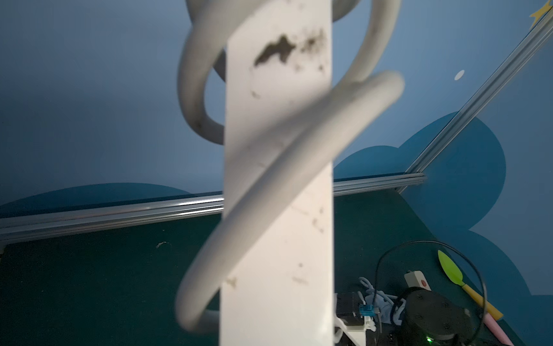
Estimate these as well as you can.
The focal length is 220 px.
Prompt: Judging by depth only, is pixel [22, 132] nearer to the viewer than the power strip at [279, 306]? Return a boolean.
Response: False

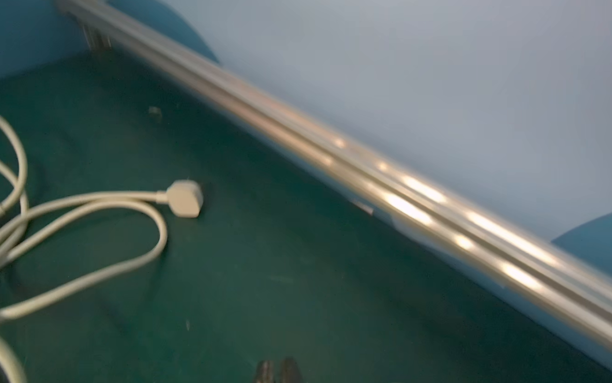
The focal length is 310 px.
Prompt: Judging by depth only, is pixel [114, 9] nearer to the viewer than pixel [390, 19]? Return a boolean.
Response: False

